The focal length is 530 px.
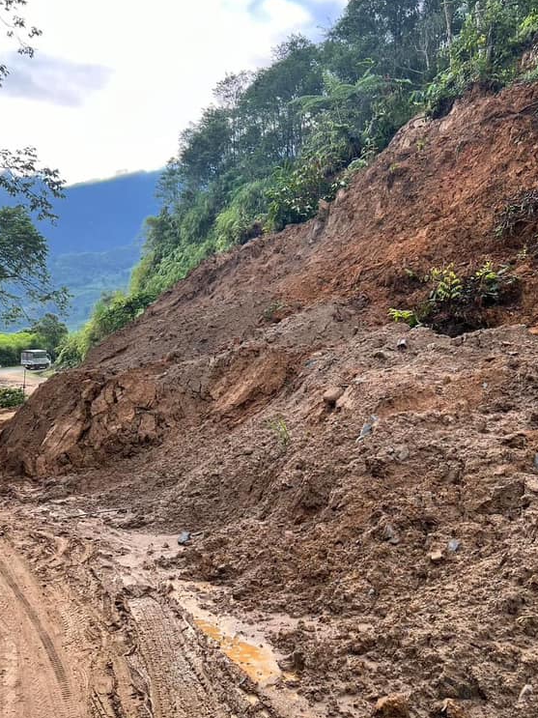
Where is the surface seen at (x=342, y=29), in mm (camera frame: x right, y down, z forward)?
(3285, -14719, 25207)

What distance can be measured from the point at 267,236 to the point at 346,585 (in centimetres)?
1312

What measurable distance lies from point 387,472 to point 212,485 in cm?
255

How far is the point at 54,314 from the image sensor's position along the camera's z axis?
21328 millimetres

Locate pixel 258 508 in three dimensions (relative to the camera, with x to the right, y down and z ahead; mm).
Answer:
(-117, 1641, 5726)

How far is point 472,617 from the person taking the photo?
339 centimetres

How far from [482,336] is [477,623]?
12.9 feet

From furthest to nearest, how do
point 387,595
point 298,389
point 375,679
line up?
point 298,389, point 387,595, point 375,679

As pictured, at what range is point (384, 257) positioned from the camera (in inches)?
400

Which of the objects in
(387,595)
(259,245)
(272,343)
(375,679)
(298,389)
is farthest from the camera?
(259,245)

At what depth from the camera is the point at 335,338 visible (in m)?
8.77

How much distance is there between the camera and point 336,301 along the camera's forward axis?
9667 millimetres

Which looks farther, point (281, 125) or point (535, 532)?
point (281, 125)

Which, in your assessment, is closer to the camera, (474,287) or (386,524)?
(386,524)

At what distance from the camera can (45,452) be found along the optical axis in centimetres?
890

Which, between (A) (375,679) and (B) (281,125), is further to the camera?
(B) (281,125)

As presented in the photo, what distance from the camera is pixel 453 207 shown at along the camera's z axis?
1001 centimetres

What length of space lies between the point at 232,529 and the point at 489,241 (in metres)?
6.07

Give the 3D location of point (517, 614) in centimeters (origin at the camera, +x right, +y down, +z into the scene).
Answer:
(158, 163, 331)

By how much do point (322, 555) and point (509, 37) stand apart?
12.6 m

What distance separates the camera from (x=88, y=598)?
15.2 feet

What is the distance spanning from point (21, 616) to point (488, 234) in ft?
27.0

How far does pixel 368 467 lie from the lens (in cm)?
503
